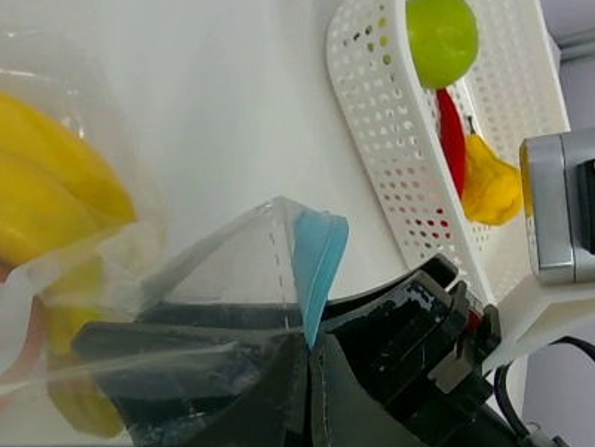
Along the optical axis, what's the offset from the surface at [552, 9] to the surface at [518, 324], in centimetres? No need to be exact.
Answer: -63 centimetres.
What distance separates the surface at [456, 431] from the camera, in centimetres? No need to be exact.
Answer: 15 centimetres.
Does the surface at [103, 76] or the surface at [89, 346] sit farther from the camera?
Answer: The surface at [103, 76].
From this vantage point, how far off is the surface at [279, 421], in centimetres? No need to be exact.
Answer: 9 centimetres.
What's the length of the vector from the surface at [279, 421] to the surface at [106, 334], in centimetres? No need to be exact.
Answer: 11 centimetres.
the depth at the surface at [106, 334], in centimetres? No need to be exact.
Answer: 18 centimetres.
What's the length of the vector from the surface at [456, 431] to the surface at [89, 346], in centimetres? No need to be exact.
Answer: 12 centimetres.
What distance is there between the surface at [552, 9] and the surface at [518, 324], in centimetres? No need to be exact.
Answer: 76 centimetres.
